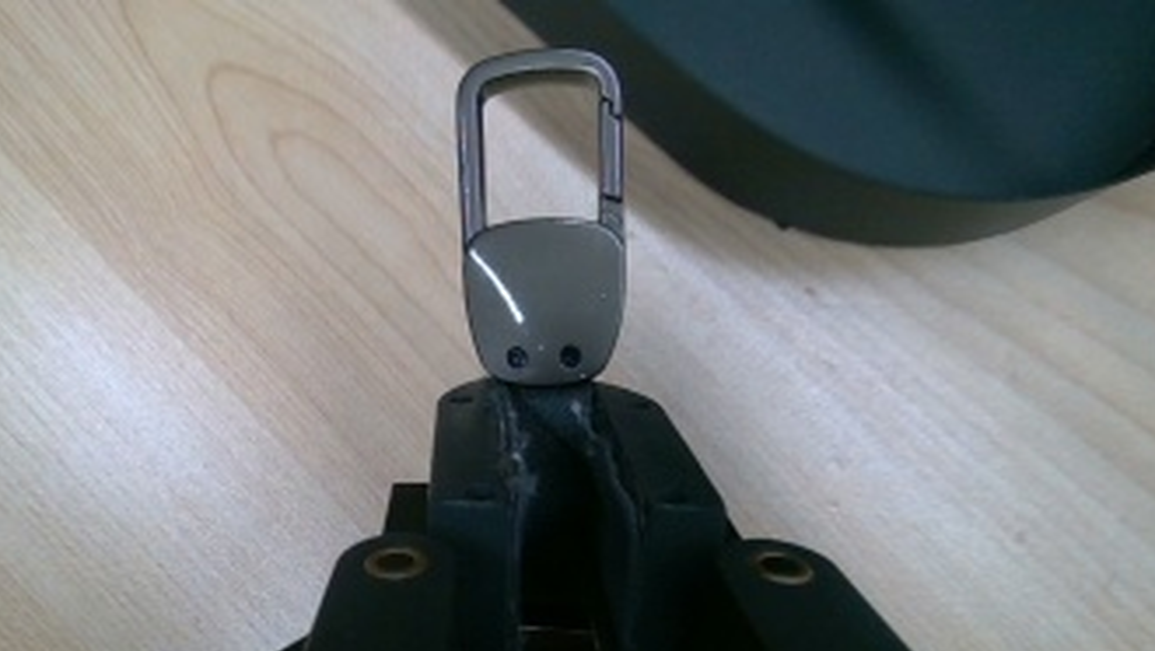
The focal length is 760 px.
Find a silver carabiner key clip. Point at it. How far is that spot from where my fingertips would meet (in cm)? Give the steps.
Where the fingertips would meet: at (541, 464), depth ≈ 11.2 cm
Silver carabiner key clip: at (544, 299), depth ≈ 9.6 cm
Forward = object depth - fingertip depth = 9.6 - 11.2 = -1.6 cm
Right of the fingertips ≈ -0.1 cm
Down from the fingertips ≈ -2.2 cm
Straight-line distance = √(forward² + right² + down²) = √((-1.6)² + (-0.1)² + (-2.2)²) = 2.7 cm
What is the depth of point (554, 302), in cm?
9.6
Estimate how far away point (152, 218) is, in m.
0.166
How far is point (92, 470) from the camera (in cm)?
16.2
